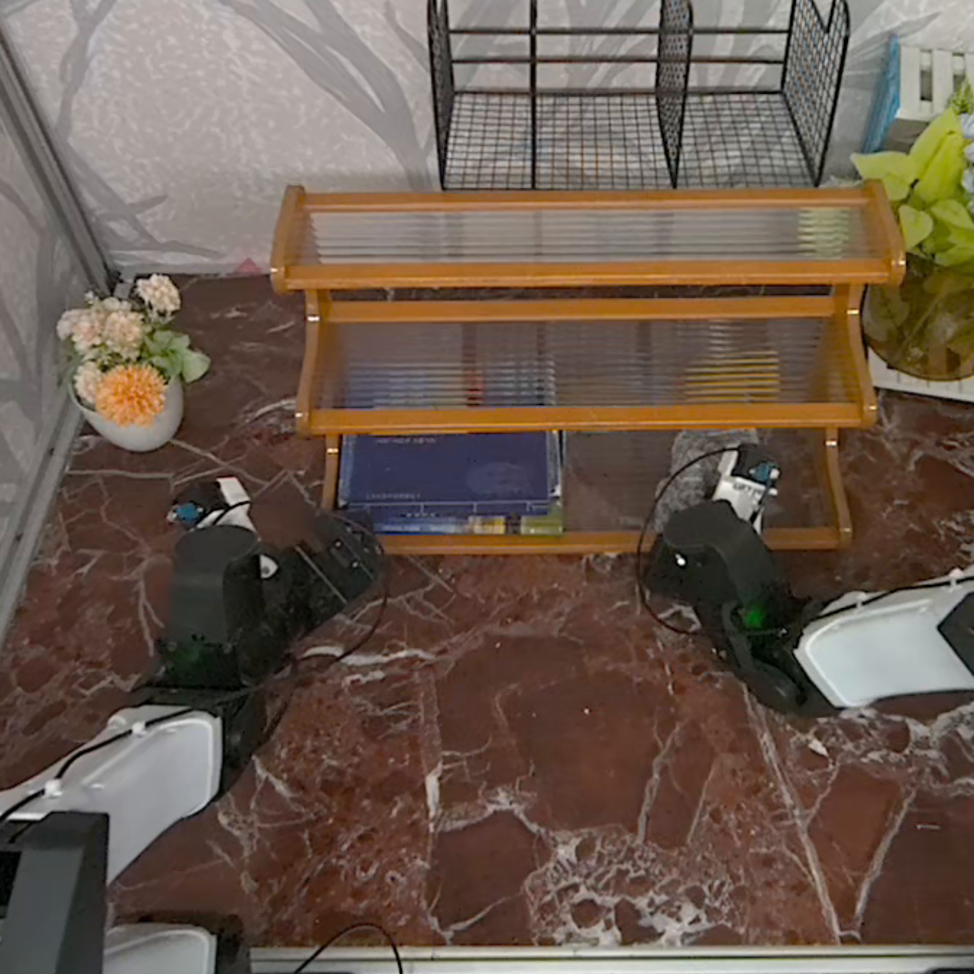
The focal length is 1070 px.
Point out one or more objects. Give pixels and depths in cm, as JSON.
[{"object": "flower pot with orange flowers", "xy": [129, 372], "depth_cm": 99.9}, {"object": "black wire rack", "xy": [557, 62], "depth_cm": 107.1}, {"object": "green potted plant", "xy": [973, 246], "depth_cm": 92.7}]
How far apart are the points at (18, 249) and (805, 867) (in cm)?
95.3
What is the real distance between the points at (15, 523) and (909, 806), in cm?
88.4
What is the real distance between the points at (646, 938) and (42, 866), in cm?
49.8
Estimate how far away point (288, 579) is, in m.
0.787
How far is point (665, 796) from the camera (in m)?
0.861
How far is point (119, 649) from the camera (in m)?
0.942
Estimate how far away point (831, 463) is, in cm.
102.2
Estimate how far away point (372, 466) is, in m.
1.013
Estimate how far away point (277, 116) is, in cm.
111.7
